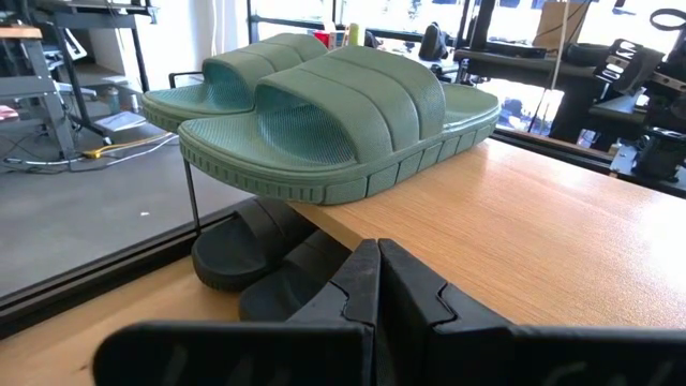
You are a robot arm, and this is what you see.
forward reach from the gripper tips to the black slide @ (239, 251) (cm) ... 18.8
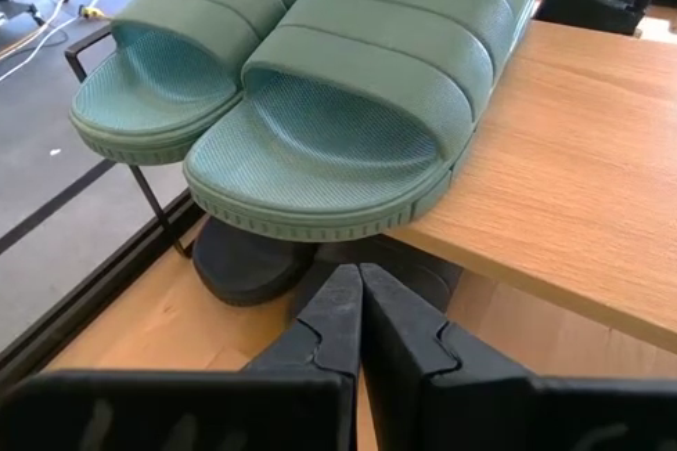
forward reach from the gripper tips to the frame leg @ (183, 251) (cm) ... 23.4
